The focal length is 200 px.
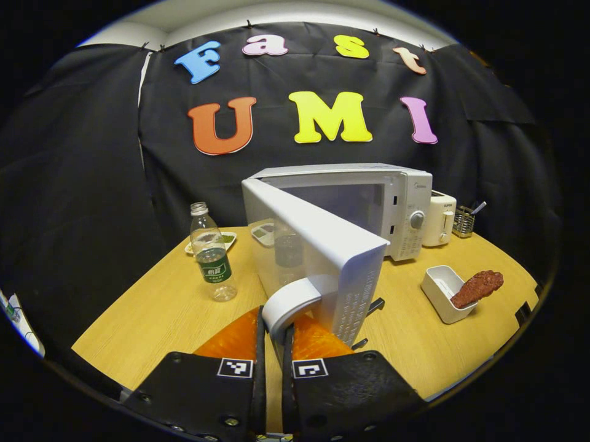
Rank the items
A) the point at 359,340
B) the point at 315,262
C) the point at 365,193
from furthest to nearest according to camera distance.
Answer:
the point at 365,193, the point at 359,340, the point at 315,262

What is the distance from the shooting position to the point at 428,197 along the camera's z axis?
36.1 centimetres

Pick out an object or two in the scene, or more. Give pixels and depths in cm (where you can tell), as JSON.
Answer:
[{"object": "white tray", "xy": [439, 291]}, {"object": "microwave", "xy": [365, 196], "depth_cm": 50.8}, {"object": "tabletop", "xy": [174, 307], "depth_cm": 31.0}, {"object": "bottle", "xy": [211, 255], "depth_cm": 31.3}, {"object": "door", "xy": [316, 245], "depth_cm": 10.8}]

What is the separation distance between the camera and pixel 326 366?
6.1 cm

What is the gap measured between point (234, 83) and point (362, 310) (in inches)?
38.56

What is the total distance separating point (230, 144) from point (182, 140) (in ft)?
0.722

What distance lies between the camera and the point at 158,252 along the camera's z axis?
0.749m

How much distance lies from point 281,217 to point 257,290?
290 mm

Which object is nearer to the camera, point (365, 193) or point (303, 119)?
point (365, 193)

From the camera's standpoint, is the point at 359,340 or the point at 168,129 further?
the point at 168,129

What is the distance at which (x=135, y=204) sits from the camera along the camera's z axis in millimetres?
629

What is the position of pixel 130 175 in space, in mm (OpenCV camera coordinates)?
(-684, -224, 590)

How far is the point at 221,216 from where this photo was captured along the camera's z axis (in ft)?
2.633

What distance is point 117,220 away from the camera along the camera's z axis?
0.546 m

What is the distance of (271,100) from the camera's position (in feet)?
2.274

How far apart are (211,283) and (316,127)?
77.0 centimetres

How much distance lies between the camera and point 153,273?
42.1 cm

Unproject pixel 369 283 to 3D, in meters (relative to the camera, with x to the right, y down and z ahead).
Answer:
(0.044, 0.041, 0.104)
